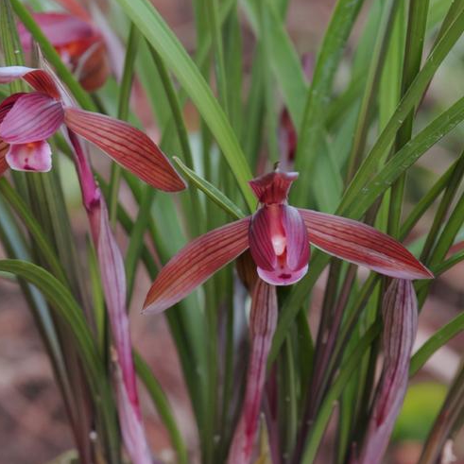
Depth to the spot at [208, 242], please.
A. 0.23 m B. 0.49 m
A
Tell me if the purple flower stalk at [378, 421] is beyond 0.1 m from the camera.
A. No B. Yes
B
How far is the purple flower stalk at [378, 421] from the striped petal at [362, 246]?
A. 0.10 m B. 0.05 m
B
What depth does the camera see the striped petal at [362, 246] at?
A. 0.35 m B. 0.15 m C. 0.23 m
C
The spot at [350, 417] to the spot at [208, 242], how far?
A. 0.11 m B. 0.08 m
B
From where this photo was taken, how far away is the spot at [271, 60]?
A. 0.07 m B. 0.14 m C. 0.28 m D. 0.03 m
C
